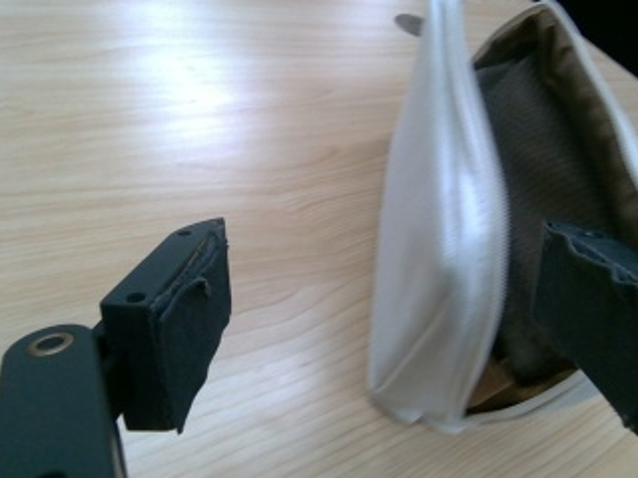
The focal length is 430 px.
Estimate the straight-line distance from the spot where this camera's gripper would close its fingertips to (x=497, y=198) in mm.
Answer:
40

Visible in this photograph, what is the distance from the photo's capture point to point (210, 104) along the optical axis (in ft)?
0.92

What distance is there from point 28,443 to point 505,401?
0.14m

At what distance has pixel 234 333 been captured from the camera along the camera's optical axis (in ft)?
0.61

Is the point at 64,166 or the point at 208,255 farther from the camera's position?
the point at 64,166

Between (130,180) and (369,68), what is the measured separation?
0.22 meters

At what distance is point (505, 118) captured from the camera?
0.679ft

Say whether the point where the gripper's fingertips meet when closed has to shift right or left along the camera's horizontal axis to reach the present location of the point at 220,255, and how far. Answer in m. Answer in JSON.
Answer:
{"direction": "left", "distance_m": 0.036}

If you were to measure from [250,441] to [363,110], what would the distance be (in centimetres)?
23.6

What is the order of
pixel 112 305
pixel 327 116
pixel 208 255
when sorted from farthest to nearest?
pixel 327 116, pixel 208 255, pixel 112 305

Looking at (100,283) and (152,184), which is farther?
(152,184)

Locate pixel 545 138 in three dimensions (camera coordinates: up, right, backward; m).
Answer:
(0.043, 0.097, -0.180)

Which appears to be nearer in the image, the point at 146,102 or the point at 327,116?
the point at 146,102

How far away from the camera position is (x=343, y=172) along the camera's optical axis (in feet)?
0.88

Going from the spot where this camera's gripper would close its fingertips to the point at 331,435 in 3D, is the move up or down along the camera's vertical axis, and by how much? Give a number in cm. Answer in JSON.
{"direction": "down", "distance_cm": 7.0}

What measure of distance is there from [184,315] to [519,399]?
114mm

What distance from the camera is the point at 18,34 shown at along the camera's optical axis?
0.28 metres

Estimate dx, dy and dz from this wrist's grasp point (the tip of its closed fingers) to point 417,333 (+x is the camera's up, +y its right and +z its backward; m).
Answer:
(-0.022, 0.016, -0.020)

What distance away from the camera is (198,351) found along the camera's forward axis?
8.2 centimetres

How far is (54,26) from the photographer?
29.7cm

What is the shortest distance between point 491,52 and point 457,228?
15.6 centimetres

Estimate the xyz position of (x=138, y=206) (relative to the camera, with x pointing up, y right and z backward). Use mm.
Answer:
(16, -89, -219)

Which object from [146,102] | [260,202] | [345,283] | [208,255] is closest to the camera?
[208,255]

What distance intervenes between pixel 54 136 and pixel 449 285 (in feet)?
0.73

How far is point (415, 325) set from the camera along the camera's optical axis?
0.13 meters

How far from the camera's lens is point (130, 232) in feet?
0.68

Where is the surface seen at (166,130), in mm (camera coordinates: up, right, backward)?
(64, -89, -257)
